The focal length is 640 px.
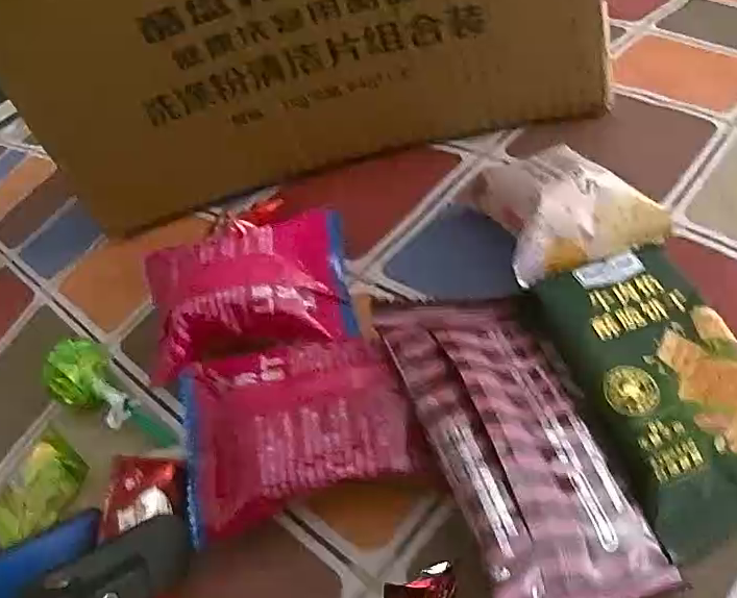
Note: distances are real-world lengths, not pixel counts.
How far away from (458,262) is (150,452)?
11.7cm

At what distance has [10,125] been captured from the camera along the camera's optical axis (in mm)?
579

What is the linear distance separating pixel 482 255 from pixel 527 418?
78 millimetres

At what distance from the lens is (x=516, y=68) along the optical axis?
23.6 centimetres

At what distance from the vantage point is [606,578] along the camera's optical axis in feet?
0.38

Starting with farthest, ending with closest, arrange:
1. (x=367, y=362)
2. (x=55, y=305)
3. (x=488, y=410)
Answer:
(x=55, y=305) > (x=367, y=362) > (x=488, y=410)

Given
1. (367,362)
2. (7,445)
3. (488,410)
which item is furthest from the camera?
(7,445)

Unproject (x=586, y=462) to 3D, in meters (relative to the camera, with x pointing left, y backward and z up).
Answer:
(-0.050, -0.137, -0.035)

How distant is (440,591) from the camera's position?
0.397 ft

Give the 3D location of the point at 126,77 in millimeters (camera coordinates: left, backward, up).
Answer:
(93, -232, 92)

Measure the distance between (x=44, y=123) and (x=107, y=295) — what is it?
8.3 centimetres

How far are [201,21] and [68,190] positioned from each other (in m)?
0.20

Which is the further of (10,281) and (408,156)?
(10,281)

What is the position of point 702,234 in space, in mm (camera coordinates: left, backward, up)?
(-108, -193, 27)

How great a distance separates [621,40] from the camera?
303mm

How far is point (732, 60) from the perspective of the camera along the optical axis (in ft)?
0.89

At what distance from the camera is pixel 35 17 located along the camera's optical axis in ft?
0.68

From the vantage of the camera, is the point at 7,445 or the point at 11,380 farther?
the point at 11,380

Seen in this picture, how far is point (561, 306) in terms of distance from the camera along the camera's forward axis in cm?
16.9

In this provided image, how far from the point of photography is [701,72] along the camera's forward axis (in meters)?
0.27

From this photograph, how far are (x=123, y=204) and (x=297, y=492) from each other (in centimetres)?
18.3

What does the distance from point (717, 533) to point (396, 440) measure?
0.08m
